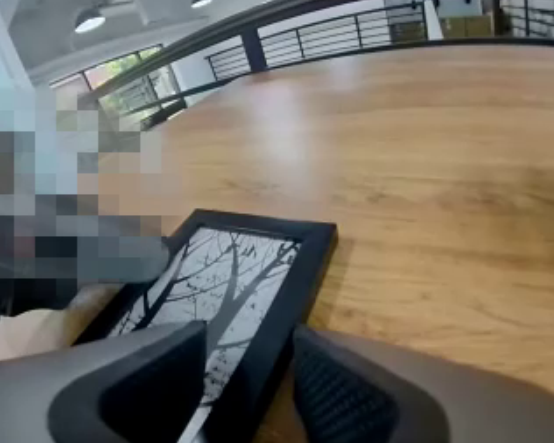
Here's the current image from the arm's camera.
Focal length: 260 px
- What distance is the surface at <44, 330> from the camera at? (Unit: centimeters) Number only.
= 15.3
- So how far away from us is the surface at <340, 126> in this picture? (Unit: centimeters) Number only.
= 29.0
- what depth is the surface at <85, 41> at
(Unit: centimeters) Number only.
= 323.6
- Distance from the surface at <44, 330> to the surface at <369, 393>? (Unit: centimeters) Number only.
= 22.1
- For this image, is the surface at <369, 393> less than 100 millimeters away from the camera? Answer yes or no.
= Yes
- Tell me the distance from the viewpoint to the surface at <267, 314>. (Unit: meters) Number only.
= 0.123
